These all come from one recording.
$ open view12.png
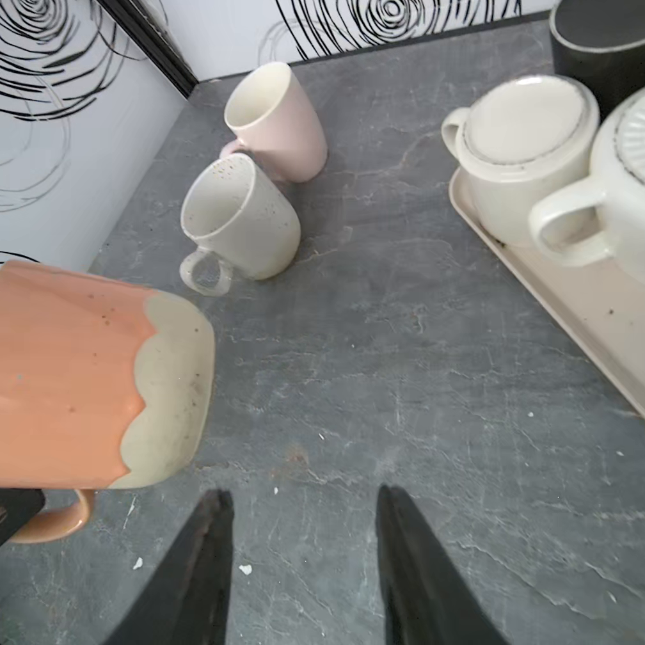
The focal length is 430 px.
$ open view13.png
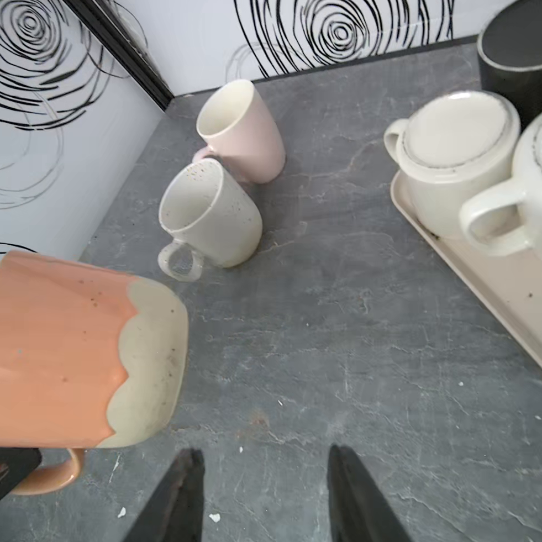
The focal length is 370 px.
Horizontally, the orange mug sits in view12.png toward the left.
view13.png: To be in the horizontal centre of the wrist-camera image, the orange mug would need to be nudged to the right.
